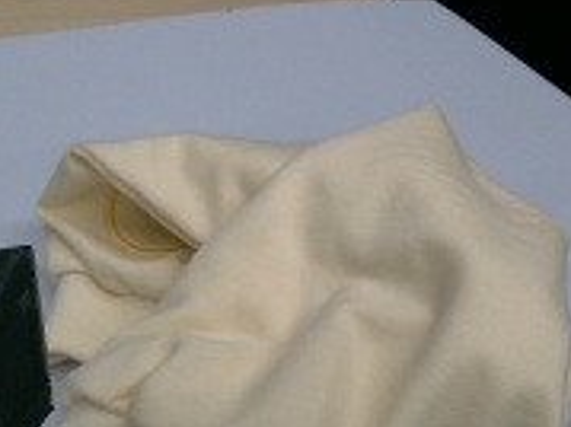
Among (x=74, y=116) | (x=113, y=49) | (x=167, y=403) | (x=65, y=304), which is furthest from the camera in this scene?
(x=113, y=49)

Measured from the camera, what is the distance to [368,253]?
0.619 ft

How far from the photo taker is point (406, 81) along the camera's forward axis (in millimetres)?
444

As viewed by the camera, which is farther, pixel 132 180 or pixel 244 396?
pixel 132 180

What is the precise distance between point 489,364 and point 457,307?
0.054ft

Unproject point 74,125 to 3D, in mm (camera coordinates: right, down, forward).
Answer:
(-97, -40, 333)

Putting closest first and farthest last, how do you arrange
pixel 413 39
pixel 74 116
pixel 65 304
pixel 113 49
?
pixel 65 304, pixel 74 116, pixel 113 49, pixel 413 39

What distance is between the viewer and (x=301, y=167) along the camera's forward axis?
21.2 centimetres

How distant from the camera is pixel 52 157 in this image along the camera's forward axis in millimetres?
314

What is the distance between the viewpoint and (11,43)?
37.0 cm

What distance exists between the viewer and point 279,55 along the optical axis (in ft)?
1.39

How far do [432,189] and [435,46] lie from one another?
32.9 cm

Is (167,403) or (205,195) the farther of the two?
(205,195)

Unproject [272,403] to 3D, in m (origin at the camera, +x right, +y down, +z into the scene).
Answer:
(-0.003, 0.042, 0.152)

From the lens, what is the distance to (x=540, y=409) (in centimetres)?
14.7

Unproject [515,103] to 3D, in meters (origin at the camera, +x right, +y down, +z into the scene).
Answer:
(0.155, -0.074, 0.461)

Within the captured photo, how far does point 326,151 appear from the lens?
21.5 cm

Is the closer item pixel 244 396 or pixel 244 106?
pixel 244 396

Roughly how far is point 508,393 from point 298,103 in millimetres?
266

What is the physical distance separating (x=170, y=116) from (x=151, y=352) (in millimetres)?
204

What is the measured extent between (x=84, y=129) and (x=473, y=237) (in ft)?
0.71

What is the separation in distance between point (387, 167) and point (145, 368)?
90 mm

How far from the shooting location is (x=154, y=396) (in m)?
0.15
